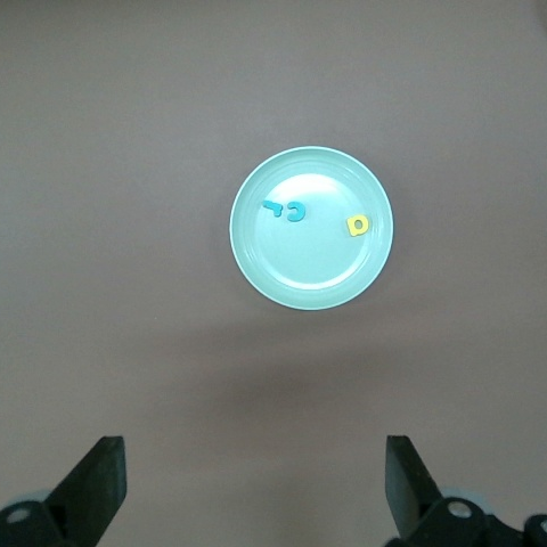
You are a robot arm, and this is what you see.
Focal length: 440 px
[request] I'm curious how wide the plate is. I need it in cm. Number only.
[reply] 19.7
[request] please estimate depth for the plate
I need it in cm. Number only.
[reply] 55.9
